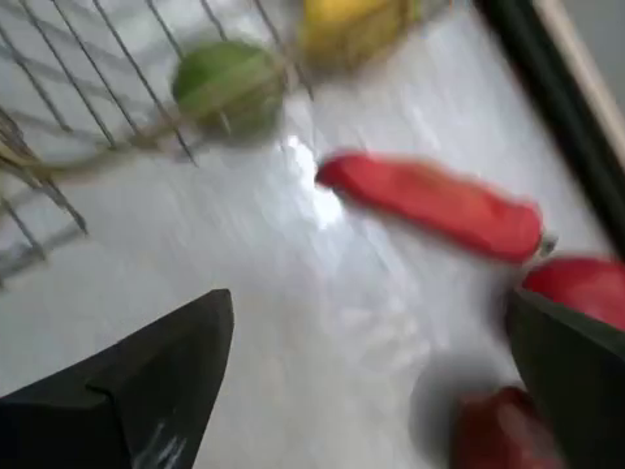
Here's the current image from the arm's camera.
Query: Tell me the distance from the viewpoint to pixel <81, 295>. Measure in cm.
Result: 23.7 centimeters.
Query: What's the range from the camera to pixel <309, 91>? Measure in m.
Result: 0.250 meters.
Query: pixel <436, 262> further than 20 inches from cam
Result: No.
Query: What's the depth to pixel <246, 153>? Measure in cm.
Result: 24.7 centimeters.
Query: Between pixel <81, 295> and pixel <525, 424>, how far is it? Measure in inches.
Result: 9.4 inches.
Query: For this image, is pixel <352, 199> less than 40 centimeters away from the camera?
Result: Yes.
